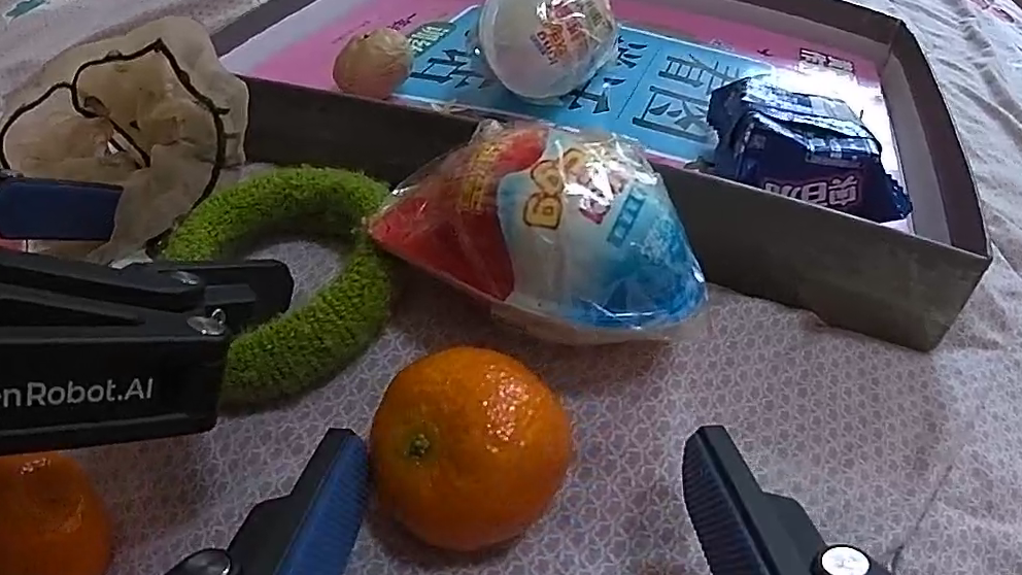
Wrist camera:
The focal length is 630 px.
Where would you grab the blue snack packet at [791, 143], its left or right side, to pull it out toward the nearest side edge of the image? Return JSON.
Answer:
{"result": "right"}
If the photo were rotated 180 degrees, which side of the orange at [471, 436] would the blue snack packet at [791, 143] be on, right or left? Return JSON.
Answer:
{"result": "left"}
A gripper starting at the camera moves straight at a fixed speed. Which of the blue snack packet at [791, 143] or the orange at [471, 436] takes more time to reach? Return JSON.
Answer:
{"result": "the blue snack packet"}
